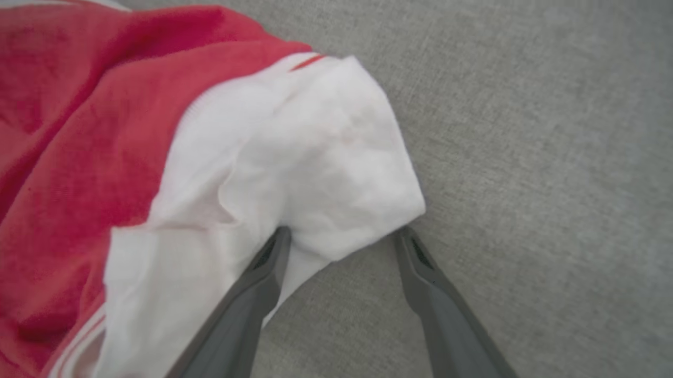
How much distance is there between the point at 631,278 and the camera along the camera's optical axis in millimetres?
84

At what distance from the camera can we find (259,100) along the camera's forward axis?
83 mm

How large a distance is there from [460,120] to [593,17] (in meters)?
0.066

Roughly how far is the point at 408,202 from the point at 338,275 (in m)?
0.039

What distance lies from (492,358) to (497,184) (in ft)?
0.189

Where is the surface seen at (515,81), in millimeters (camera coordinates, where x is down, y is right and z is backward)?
(-39, 65, -95)

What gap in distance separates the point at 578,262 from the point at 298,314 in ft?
0.329

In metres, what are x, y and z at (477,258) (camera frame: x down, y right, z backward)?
(0.025, 0.049, -0.091)

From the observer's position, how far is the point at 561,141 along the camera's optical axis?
91 mm

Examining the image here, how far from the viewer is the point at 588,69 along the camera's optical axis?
0.092m

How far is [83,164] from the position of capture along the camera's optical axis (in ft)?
0.335

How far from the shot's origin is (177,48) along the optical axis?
4.01 inches

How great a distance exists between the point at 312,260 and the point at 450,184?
58 mm

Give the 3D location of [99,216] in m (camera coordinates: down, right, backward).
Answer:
(0.011, -0.096, -0.103)

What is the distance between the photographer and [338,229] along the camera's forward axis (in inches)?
3.56

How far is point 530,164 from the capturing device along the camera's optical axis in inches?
3.59

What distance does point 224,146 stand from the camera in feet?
0.277

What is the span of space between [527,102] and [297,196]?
0.089 metres
